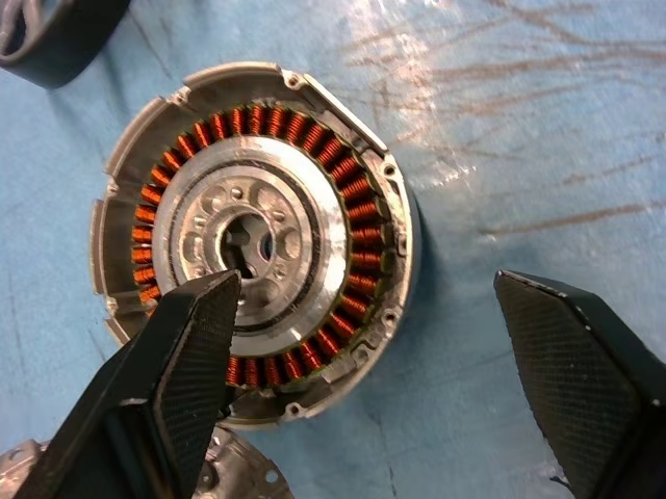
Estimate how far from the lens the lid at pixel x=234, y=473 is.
Roughly 10.1 cm from the viewpoint.
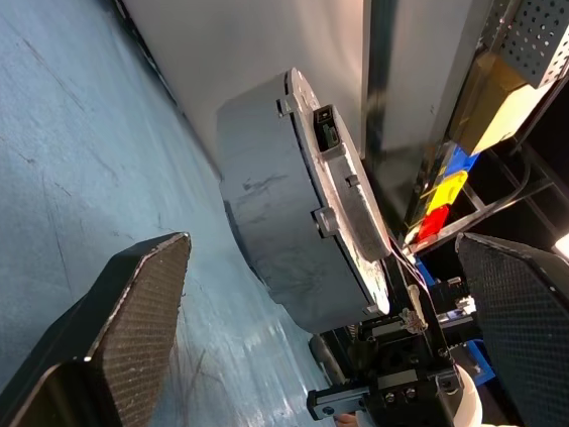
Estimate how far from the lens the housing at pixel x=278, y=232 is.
Roughly 9.9 cm from the viewpoint.
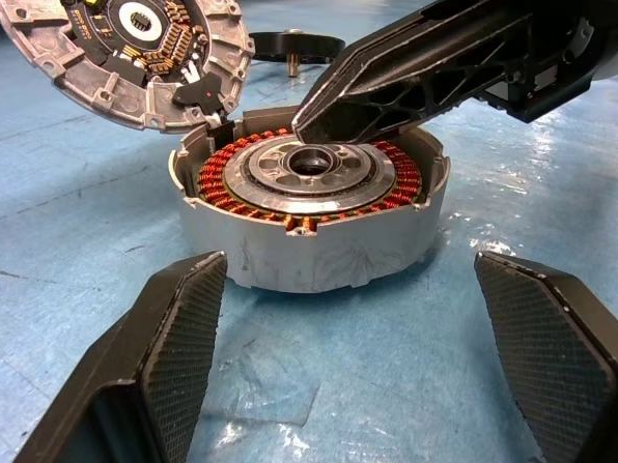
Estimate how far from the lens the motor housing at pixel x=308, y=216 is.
Roughly 12.5 cm from the viewpoint.
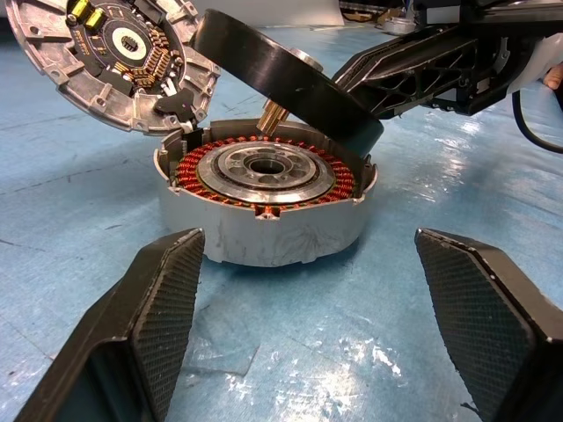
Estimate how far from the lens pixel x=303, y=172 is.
Roughly 15.6 cm from the viewpoint.
